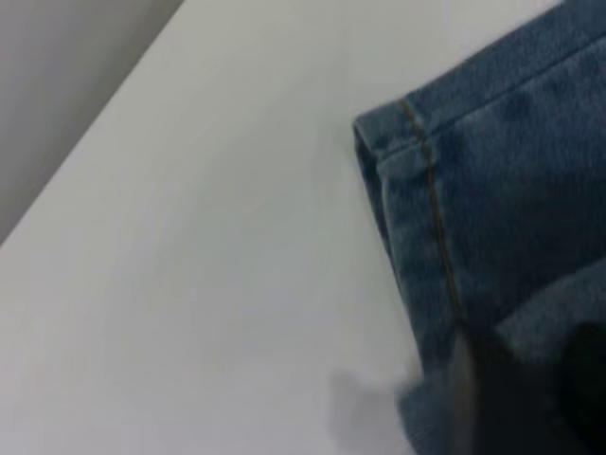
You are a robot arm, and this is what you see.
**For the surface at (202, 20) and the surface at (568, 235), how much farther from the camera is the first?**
5.2cm

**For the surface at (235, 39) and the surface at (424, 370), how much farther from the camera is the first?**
3.5cm

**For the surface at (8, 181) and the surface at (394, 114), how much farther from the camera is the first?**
7.3cm

